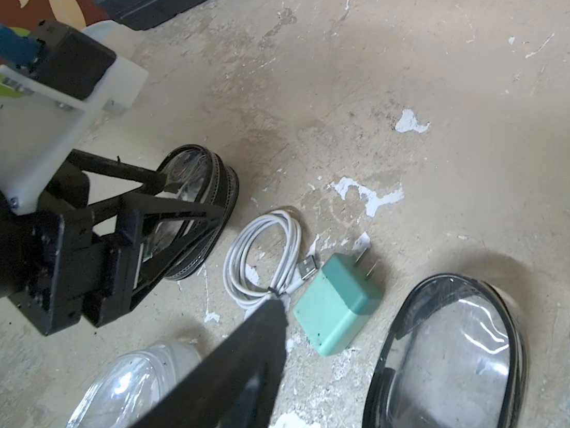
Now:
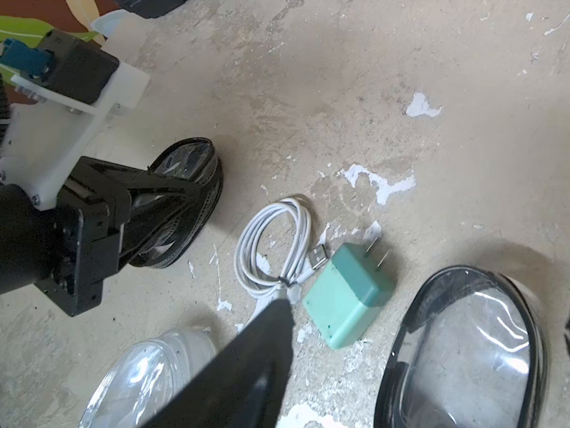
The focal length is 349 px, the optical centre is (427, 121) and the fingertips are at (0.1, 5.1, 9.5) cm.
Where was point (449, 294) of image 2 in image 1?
[435, 301]
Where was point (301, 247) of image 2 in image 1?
[291, 258]
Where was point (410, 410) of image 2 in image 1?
[397, 414]
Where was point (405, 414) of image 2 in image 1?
[391, 419]
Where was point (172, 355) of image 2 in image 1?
[158, 366]
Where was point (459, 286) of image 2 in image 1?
[444, 294]
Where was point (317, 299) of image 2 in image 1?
[306, 308]
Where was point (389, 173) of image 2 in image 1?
[378, 186]
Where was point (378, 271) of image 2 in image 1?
[367, 280]
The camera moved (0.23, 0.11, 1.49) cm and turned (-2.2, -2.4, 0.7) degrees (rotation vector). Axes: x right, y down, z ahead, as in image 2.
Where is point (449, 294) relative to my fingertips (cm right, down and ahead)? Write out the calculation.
Match in image 1: (435, 301)
Lens distortion: small
Corrected for the turn = (435, 301) rotated by (2.2, 2.4, -0.7) degrees = (451, 284)
Parallax in y = 284 - 294 = -10 px
Pixels from centre = 284 - 121 = 163 px
Depth = (focal length × move down - pixels from centre × move ahead) / parallax = (349 × 0.11 - 163 × 1.49) / (-10) = (38.39 - 242.87) / (-10) = -204.48 / (-10) = 20.4 cm
Right of the camera ≈ 1.3 cm
Down from the camera ≈ 9.5 cm
Offset = (right, down, depth) - fingertips = (1.3, 9.5, 20.4) - (0.1, 5.1, 9.5) = (1.2, 4.4, 10.9) cm
Would the fingertips close on that exact spot? no
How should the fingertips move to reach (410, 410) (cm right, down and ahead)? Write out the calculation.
Match in image 1: (397, 414)
Lens distortion: small
Corrected for the turn = (397, 414) rotated by (2.2, 2.4, -0.7) degrees = (416, 391)
Parallax in y = 391 - 410 = -19 px
Pixels from centre = 391 - 121 = 270 px
Depth = (focal length × move down - pixels from centre × move ahead) / parallax = (349 × 0.11 - 270 × 1.49) / (-19) = (38.39 - 402.3) / (-19) = -363.91 / (-19) = 19.2 cm
Right of the camera ≈ -0.9 cm
Down from the camera ≈ 14.8 cm
Offset = (right, down, depth) - fingertips = (-0.9, 14.8, 19.2) - (0.1, 5.1, 9.5) = (-1.0, 9.7, 9.7) cm
Would the fingertips close on that exact spot? no
